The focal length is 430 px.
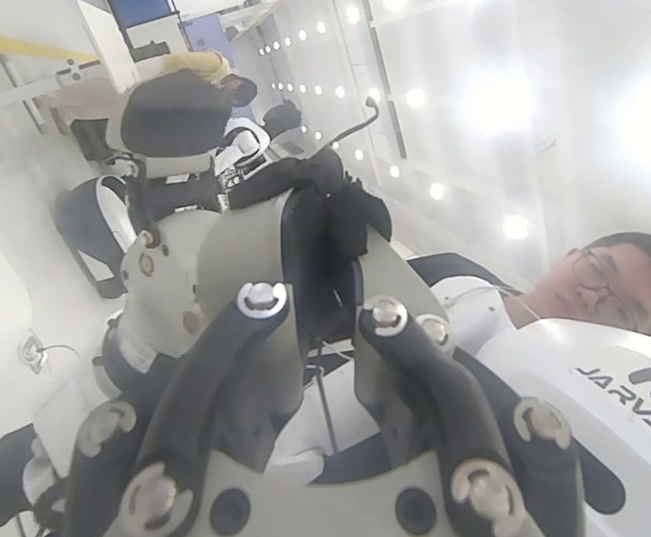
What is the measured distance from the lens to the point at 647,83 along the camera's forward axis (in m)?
3.340

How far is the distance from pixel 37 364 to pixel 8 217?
2.181 feet

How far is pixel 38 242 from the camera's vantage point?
2.073m

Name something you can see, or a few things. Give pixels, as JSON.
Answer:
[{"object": "zip tie", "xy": [353, 134]}]

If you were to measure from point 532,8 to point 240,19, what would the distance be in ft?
13.094

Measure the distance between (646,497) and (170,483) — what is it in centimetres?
29.3

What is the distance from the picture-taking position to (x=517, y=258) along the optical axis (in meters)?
5.083

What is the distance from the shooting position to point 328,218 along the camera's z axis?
0.412 feet

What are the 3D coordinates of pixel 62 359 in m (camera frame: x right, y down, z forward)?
(-1.138, 0.363, 1.980)

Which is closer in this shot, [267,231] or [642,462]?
[267,231]

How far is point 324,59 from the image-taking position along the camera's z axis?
20.811ft

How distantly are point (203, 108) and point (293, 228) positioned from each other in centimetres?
10.5

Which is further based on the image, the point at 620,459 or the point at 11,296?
the point at 11,296

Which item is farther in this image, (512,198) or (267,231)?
(512,198)

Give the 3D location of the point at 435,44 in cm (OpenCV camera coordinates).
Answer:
(137.8, -282.8, 495.1)

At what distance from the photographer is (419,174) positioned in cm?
605.4

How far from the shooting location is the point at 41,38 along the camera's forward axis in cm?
287.4

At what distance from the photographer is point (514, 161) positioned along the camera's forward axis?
15.302ft
